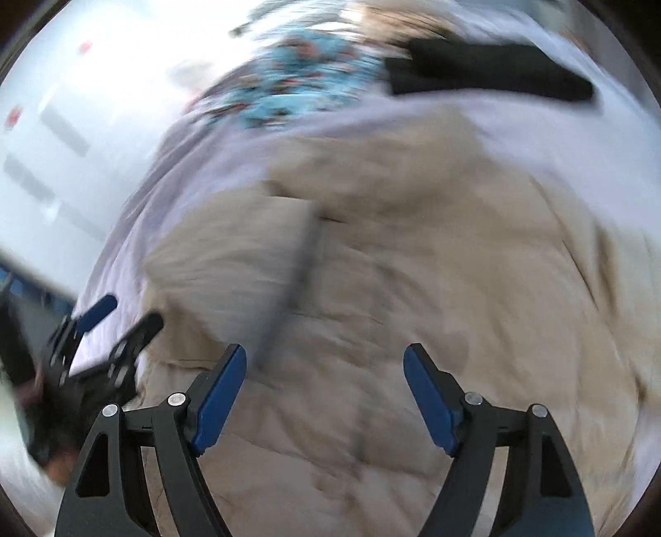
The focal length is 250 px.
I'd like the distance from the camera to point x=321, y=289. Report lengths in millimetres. 250 mm.
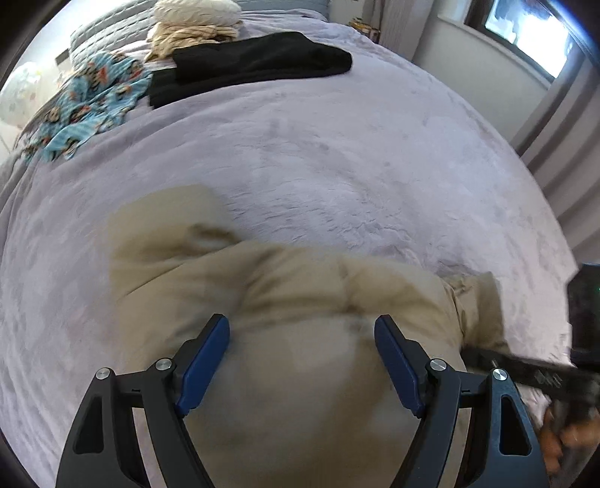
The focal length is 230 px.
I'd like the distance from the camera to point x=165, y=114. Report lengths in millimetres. 308 mm.
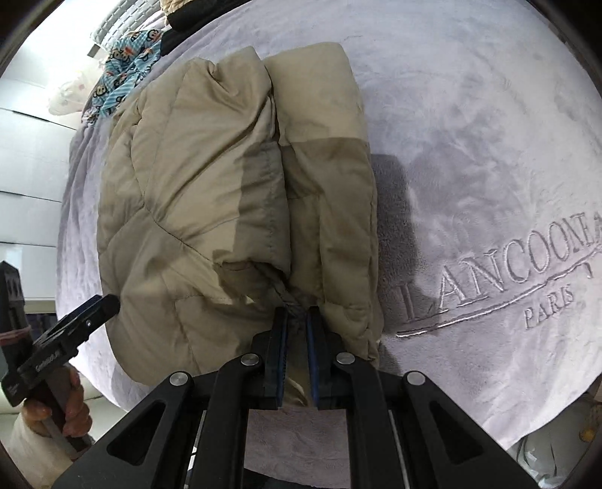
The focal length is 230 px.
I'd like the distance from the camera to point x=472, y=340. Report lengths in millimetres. 106 mm.
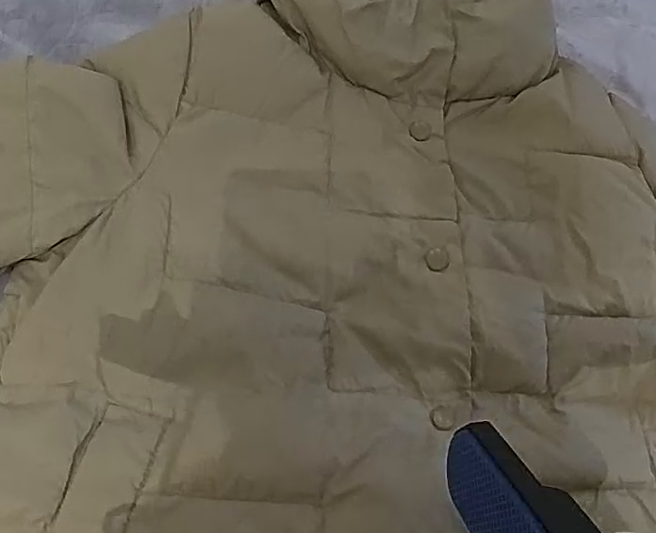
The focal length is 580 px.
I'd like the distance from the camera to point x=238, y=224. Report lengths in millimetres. 357 mm.
